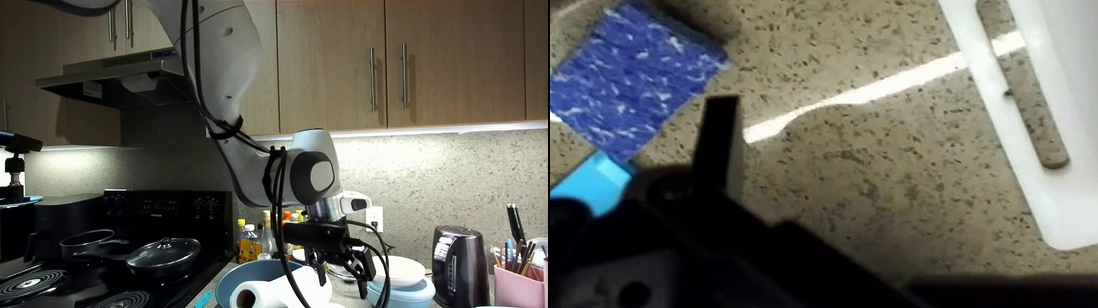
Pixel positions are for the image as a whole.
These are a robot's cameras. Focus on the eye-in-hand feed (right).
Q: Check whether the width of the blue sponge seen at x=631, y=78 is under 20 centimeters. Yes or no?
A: Yes.
